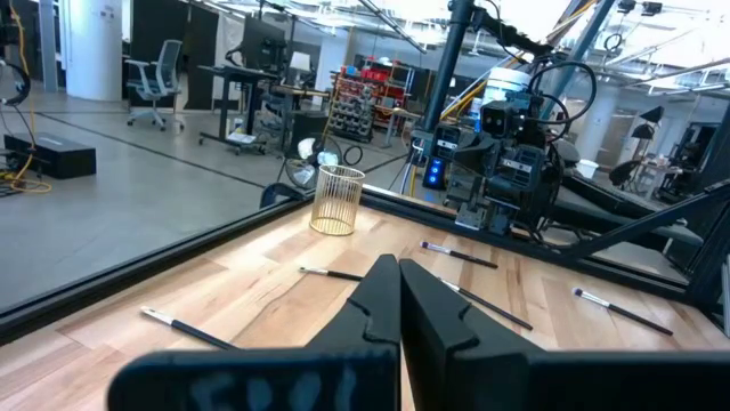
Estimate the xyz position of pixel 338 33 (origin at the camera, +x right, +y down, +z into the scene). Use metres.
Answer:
(-0.300, -1.749, 3.674)

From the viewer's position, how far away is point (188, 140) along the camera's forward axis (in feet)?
9.861

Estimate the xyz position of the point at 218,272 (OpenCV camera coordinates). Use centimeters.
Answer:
(-14.1, 6.0, 34.8)

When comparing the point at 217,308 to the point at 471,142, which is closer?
the point at 217,308

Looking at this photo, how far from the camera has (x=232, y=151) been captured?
9.724ft

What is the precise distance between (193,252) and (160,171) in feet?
7.750

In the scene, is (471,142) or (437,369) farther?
(471,142)

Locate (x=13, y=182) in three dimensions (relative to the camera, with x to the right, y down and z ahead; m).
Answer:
(-1.901, -0.143, 1.956)

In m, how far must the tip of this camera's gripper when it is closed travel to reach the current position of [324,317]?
0.230

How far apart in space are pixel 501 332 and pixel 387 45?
3931 millimetres

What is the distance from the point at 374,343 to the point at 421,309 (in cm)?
1.8

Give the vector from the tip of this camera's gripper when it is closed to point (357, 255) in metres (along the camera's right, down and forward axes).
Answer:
(-0.022, 0.034, 0.317)

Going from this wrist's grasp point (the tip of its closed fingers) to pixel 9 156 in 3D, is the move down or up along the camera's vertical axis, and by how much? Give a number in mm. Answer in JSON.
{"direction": "up", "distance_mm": 323}

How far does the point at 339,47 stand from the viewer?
146.01 inches

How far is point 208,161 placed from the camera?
2.673 m

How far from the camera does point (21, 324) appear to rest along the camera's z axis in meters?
0.248

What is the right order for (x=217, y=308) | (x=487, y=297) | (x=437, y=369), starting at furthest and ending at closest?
(x=487, y=297)
(x=217, y=308)
(x=437, y=369)

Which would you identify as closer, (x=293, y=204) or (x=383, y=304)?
(x=383, y=304)

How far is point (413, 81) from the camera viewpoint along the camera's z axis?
3.529 metres

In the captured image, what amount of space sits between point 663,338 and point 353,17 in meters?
3.782

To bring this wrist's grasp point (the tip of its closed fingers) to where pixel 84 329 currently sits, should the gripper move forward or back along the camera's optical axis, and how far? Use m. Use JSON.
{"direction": "forward", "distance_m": 0.154}

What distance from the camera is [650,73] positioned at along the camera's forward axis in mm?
3133

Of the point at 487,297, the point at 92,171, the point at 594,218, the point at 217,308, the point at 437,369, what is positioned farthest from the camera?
the point at 92,171

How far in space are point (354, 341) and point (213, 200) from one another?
2.283m

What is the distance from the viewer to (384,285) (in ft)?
0.276

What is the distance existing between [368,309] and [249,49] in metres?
3.521

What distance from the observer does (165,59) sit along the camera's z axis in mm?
3462
